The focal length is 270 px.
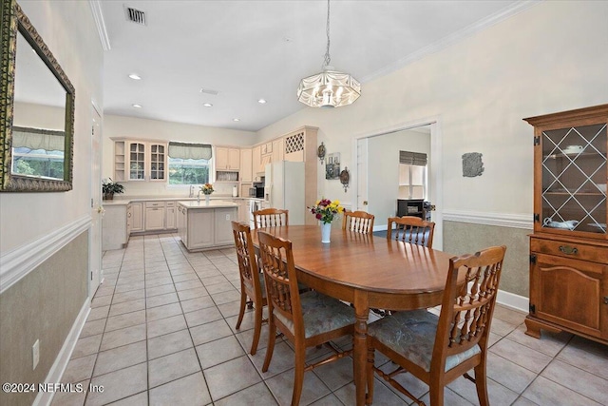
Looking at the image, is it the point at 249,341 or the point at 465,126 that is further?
the point at 465,126

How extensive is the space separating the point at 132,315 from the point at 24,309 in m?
1.48

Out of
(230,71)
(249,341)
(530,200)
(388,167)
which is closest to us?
(249,341)

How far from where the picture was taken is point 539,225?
7.24 feet

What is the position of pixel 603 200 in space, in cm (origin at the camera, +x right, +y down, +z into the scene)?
(218, -2, 194)

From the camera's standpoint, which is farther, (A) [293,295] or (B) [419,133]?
(B) [419,133]

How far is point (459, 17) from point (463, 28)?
0.22m

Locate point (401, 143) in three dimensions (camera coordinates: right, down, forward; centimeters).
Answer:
(281, -173, 771)

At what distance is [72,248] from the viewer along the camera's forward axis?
81.0 inches

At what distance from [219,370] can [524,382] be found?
1.95m

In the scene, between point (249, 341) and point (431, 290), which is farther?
point (249, 341)

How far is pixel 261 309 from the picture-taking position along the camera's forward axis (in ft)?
6.36

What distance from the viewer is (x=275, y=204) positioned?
18.5 ft

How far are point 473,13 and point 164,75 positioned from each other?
4254mm

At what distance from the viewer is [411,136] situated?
7918mm

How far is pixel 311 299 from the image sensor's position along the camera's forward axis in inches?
69.3

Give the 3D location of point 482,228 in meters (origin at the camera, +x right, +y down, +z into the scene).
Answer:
(1.95, 0.28, 2.93)

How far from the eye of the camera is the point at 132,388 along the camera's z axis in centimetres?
162

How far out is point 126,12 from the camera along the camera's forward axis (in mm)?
2770

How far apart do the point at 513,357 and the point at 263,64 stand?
424 cm

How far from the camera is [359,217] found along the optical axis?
2918mm

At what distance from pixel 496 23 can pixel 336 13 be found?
1.66 meters

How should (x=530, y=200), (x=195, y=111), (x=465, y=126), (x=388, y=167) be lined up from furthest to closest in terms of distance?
1. (x=388, y=167)
2. (x=195, y=111)
3. (x=465, y=126)
4. (x=530, y=200)
